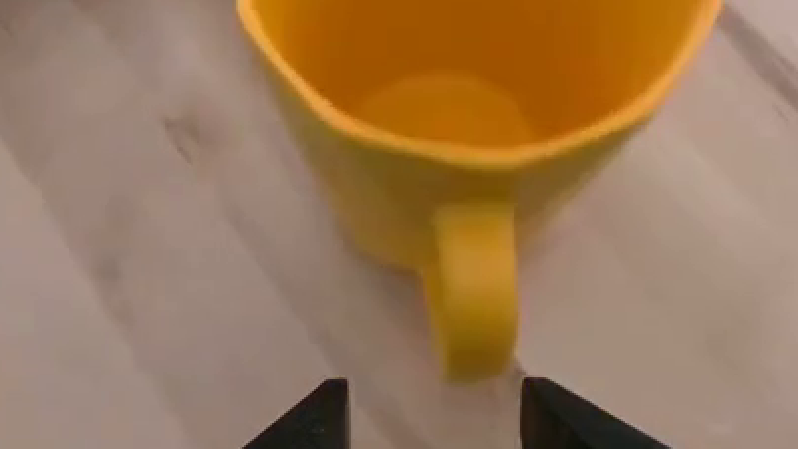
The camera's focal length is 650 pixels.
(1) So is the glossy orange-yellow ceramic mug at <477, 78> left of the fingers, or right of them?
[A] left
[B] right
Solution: B
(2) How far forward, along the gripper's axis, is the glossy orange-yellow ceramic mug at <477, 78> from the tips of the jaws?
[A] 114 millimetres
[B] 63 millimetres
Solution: A
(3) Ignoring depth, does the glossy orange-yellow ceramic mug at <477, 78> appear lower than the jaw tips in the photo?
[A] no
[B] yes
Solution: A
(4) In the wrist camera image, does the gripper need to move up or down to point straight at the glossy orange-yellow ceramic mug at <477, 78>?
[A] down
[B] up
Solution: B
